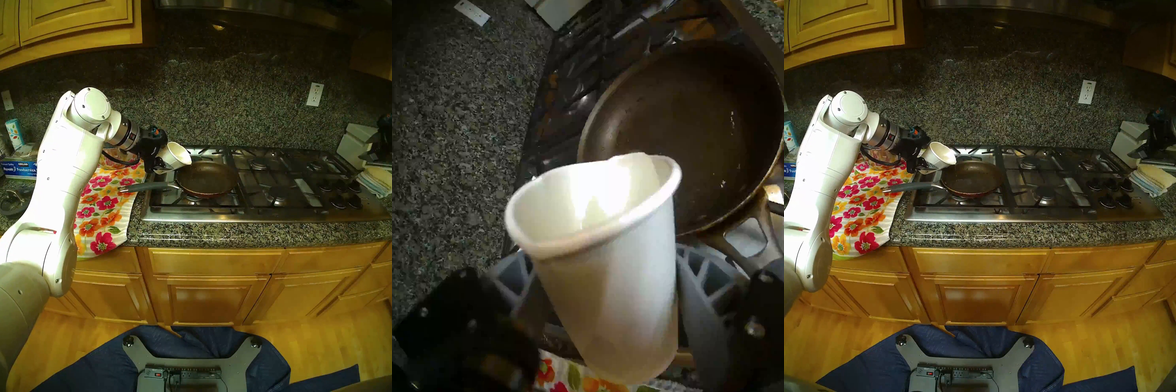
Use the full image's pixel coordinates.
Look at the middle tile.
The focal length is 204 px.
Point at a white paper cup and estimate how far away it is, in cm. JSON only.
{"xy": [602, 255], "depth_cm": 6.1}
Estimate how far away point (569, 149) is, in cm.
35.5
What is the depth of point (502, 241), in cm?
43.4
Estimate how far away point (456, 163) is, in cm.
39.3
